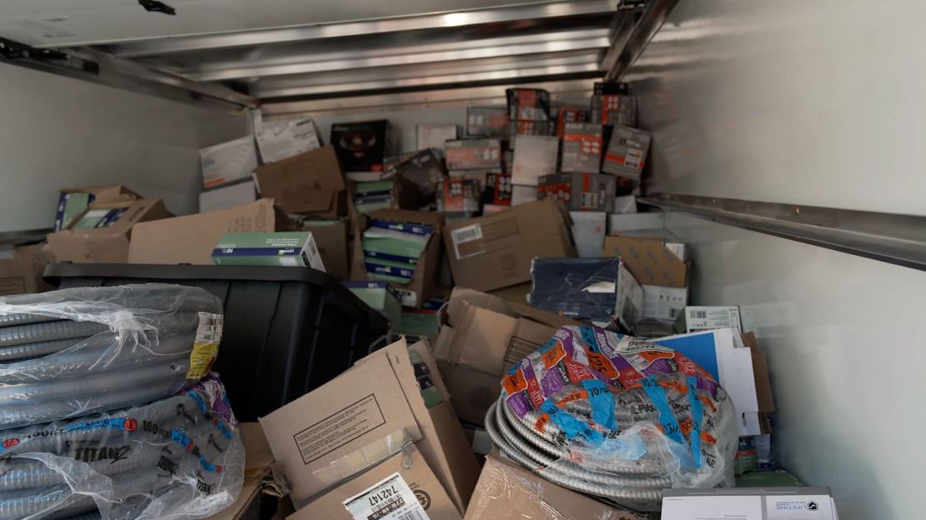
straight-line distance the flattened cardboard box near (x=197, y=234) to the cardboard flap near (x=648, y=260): 132 cm
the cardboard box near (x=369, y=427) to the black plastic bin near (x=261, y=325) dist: 38 cm
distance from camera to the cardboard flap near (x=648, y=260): 201 cm
